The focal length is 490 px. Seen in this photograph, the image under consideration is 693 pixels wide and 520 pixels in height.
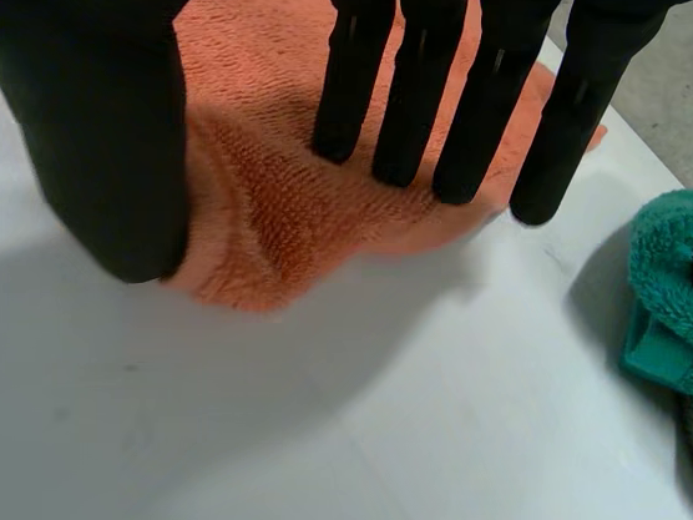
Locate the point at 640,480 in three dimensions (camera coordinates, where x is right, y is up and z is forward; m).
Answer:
(0.102, -0.077, 0.167)

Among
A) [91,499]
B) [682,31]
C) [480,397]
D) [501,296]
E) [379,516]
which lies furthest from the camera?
[682,31]

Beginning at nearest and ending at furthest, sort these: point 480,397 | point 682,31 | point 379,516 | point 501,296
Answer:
point 379,516 < point 480,397 < point 501,296 < point 682,31

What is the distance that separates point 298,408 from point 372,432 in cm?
2.0

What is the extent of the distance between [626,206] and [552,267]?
15.0cm

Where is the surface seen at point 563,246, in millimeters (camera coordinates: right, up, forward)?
(106, 7, 237)

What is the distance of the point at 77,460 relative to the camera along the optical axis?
0.288 feet

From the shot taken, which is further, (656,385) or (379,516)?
(656,385)

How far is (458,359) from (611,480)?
68 mm

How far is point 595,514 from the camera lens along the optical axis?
5.76 inches

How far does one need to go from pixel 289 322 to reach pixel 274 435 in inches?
1.10

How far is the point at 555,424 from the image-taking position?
0.520 feet

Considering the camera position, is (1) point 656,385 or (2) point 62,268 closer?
(2) point 62,268

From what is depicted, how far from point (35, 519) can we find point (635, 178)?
44.3 centimetres

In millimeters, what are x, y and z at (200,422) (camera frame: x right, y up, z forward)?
(-30, -33, 101)

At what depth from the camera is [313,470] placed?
10.7cm

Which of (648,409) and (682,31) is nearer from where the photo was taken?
(648,409)

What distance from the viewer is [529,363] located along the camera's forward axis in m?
0.17

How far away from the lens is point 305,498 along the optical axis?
0.337 feet

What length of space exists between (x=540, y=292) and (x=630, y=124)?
0.43m

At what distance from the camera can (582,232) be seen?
26.0 cm

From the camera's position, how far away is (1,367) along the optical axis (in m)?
0.09

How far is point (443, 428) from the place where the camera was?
13.2 cm
